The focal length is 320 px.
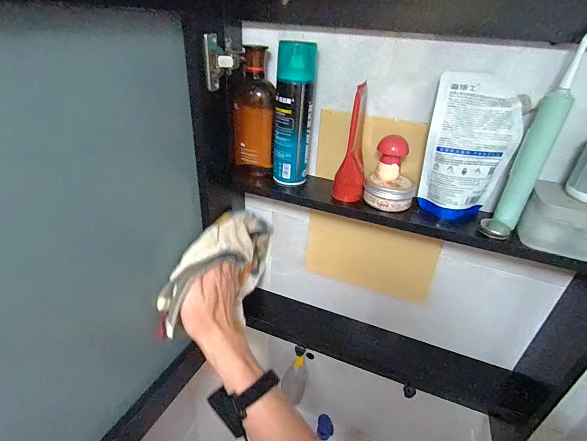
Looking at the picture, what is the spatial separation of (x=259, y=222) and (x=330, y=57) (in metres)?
0.264

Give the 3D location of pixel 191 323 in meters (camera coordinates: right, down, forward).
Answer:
(-0.133, 0.135, 0.425)

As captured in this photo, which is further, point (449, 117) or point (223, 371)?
point (223, 371)

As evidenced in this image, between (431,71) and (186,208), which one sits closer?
(431,71)

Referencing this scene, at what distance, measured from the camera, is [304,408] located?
849 mm

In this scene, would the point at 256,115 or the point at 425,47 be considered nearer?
the point at 425,47

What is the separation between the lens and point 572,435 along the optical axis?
537 millimetres

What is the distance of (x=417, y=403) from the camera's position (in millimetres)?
835

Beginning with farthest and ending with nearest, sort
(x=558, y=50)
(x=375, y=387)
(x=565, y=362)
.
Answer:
(x=375, y=387), (x=565, y=362), (x=558, y=50)

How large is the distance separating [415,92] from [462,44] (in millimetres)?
70

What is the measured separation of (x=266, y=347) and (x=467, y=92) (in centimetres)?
64.3

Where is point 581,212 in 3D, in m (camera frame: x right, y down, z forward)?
(0.312, -0.009, 0.351)

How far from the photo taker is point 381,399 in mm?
864

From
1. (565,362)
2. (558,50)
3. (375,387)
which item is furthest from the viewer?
(375,387)

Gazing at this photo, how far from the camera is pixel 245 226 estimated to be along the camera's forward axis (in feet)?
1.683

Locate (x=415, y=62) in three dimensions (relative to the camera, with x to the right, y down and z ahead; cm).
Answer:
(15.2, -19.6, 40.2)

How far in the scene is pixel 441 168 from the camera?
403 millimetres

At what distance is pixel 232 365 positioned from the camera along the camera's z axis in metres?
0.423

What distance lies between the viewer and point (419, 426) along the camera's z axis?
81.5cm

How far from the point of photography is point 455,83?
0.378 m

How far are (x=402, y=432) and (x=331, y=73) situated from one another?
86.2 cm

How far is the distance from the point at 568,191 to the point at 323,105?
31.5 centimetres

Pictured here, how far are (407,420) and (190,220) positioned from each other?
768mm
